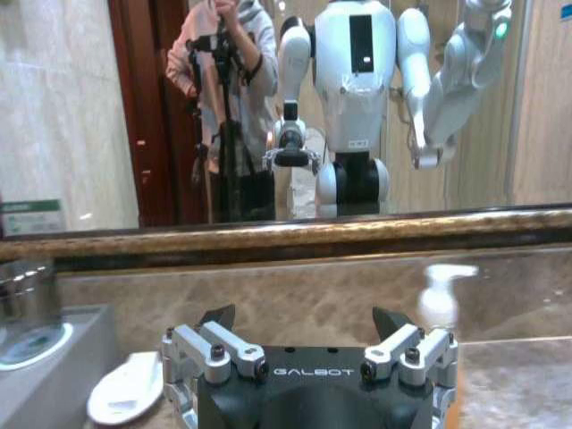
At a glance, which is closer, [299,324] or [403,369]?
[403,369]

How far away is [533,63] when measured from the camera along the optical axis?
1.676 meters

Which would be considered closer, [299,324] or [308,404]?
[308,404]

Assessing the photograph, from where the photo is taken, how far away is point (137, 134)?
1472 mm

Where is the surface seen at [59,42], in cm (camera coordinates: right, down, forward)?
(-53.3, -30.2, 66.6)

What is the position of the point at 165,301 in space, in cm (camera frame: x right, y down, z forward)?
(-18.3, 9.4, 42.4)

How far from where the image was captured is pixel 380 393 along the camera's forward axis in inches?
4.15

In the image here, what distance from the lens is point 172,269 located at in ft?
1.364

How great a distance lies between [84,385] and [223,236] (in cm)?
22.4

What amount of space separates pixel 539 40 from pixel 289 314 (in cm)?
205.1

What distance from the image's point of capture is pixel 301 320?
0.429 metres

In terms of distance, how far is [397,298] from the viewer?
422mm

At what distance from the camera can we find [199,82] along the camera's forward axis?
1.225 m

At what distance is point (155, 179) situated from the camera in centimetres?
152.6

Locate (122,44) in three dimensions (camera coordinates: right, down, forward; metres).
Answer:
(-0.800, -0.620, 1.377)

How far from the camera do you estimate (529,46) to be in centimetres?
169.1

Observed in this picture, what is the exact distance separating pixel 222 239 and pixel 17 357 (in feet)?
0.846

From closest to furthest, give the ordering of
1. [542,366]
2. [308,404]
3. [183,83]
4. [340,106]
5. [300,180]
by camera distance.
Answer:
1. [308,404]
2. [542,366]
3. [340,106]
4. [183,83]
5. [300,180]

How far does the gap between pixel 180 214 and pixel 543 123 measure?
2068 millimetres

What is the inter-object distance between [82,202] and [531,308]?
92.9 centimetres

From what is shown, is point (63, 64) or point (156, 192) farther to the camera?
point (156, 192)

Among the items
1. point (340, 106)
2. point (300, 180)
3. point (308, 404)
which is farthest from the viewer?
point (300, 180)

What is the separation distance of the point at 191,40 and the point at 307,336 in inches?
46.46
